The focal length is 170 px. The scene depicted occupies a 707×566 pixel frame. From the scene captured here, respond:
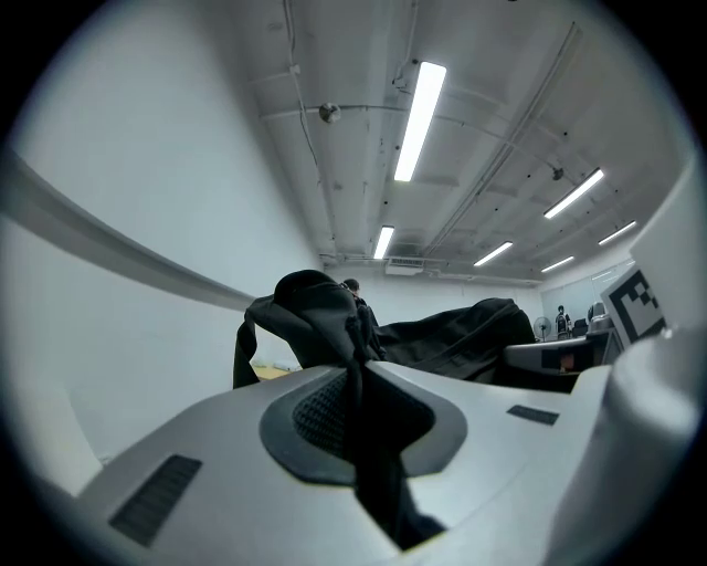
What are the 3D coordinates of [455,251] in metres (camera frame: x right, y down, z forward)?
(2.830, -0.817, 4.191)

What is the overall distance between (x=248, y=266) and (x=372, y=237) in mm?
2607

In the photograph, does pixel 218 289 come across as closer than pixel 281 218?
Yes

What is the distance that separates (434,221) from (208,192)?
3446 millimetres

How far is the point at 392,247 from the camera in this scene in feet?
13.359

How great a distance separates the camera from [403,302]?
13.921 feet

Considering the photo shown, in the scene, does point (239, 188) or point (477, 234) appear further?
point (477, 234)

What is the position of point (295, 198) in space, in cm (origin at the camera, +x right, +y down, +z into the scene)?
(-89.4, -126.3, 232.7)

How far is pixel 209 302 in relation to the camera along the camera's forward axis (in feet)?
3.371

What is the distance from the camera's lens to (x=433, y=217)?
2.919 metres

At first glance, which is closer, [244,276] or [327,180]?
[244,276]

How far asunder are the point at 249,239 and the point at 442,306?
14.794 ft

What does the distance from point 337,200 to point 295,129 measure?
4.274 ft

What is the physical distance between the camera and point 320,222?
2909 mm

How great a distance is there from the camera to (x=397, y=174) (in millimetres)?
1575

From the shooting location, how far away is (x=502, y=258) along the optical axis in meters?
3.945

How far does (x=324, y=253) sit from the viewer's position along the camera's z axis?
155.55 inches

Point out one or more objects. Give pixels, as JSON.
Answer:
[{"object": "bag", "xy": [320, 321]}]
